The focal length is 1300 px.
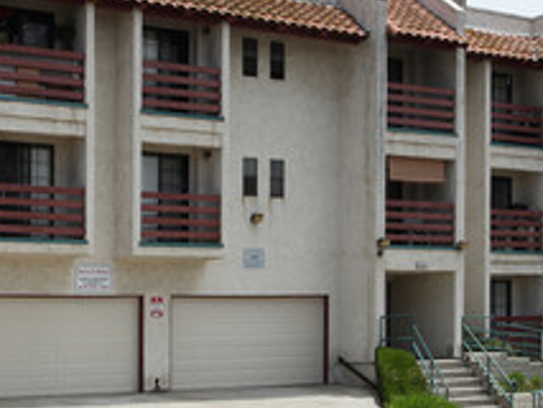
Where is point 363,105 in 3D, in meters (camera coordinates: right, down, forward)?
(2.06, -2.22, 29.43)

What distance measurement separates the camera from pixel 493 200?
34808 mm

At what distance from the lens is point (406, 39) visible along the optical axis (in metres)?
29.8

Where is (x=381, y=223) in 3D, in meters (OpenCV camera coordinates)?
(2.41, 0.42, 28.92)

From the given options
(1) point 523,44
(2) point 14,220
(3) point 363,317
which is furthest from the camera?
(1) point 523,44

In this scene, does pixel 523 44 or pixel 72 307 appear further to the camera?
pixel 523 44

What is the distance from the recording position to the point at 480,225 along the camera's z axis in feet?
107

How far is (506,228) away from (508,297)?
2268mm

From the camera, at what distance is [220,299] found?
28460 millimetres

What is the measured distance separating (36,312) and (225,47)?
6745mm

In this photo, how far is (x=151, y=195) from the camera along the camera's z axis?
86.8ft

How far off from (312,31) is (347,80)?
2.08 metres

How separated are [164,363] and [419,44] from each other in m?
9.64

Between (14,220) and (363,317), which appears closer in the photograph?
(14,220)

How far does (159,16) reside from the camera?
89.0 feet

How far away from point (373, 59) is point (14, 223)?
9.16 meters

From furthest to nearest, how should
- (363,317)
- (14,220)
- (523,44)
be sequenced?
(523,44) → (363,317) → (14,220)

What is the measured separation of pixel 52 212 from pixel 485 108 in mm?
12281

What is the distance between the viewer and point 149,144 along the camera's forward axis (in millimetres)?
27250

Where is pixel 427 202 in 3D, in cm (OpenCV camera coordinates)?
(360, -4, 3042)

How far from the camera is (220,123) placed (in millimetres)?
27345

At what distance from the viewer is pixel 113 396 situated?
26424 millimetres
